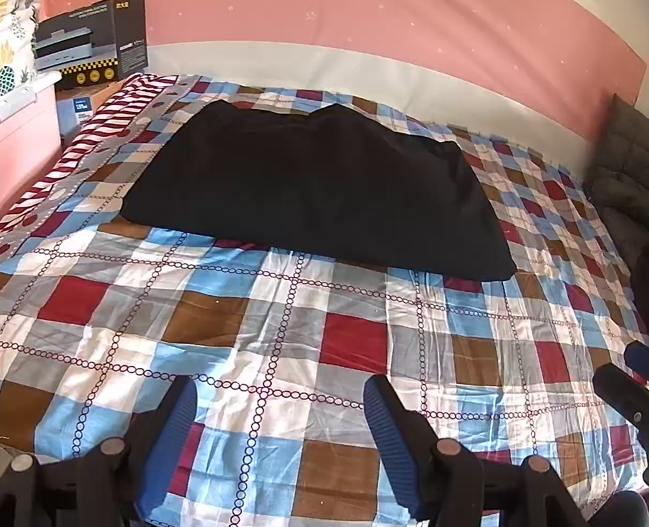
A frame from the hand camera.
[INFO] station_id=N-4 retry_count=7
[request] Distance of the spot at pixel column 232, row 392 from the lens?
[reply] 0.265 m
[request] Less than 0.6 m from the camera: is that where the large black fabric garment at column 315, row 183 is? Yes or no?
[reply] yes
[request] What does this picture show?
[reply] It shows a piece of black fabric laid out on a bed with a colourful checked sheet, with black robot grippers in the foreground.
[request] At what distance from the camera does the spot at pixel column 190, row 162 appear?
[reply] 0.419 m
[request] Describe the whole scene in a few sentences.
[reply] A bed is covered with a checked sheet in blue, brown, red, grey and white, and a piece of black fabric lies flat on it. Black gripper fingers reach in from the bottom and right edges. Behind the bed is a pink and cream surface, with a box and a pink container at the left and a dark grey cushioned item at the right.
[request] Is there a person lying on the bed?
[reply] No, nobody is lying on the bed.
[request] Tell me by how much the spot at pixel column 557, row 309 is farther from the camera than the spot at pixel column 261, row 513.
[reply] 0.264 m
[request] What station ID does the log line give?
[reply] Station N-4
